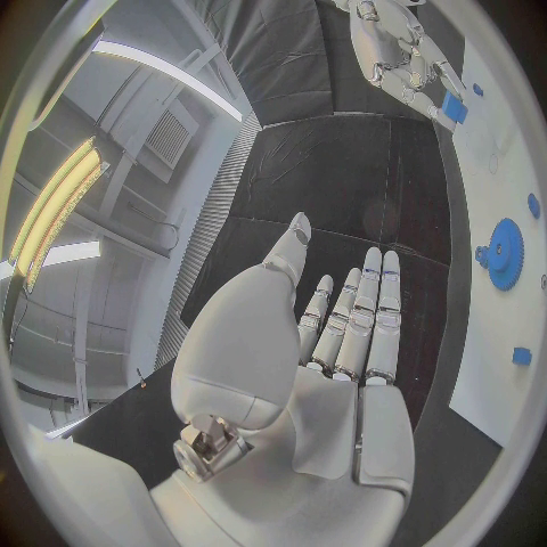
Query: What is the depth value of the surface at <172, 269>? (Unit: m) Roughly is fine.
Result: 1.4 m
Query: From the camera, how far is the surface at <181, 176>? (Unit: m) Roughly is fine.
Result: 1.6 m
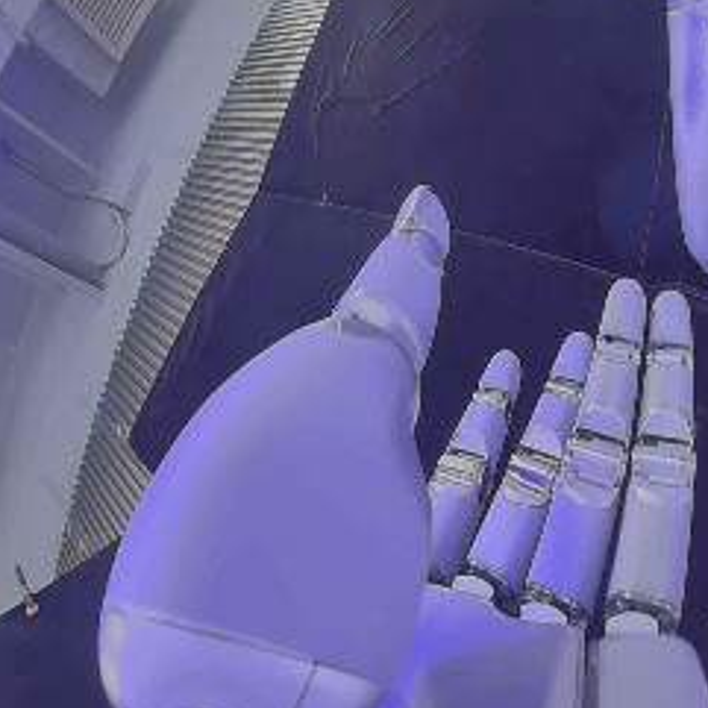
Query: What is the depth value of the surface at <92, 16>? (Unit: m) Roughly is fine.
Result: 1.4 m
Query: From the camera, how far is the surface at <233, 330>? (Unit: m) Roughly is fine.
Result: 1.0 m
